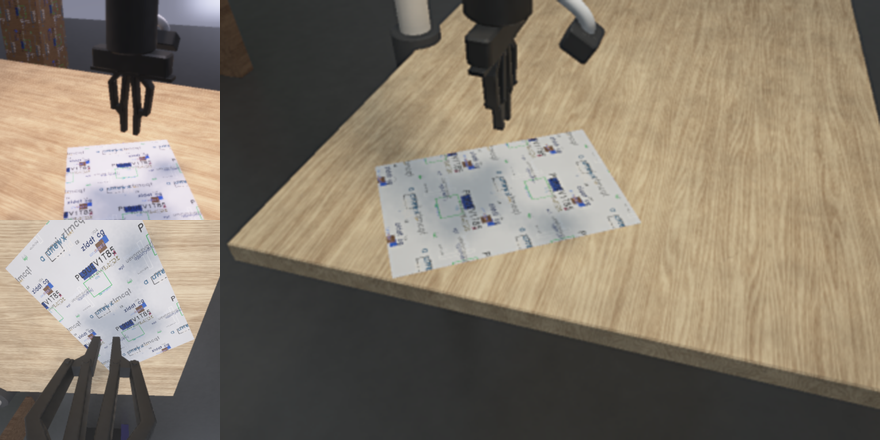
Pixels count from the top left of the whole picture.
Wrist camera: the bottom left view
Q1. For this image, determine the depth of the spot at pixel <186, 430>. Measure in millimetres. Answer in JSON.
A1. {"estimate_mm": 2020}

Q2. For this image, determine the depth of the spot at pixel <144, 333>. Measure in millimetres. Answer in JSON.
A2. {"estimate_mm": 261}

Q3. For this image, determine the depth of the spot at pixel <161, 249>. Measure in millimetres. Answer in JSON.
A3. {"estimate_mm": 180}

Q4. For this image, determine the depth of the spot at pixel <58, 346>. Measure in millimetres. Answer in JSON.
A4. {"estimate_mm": 303}

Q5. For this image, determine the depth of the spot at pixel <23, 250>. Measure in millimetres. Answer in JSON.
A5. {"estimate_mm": 203}

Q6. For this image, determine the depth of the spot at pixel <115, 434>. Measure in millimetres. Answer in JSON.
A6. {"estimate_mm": 2089}

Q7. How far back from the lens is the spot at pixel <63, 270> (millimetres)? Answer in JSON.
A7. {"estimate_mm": 211}

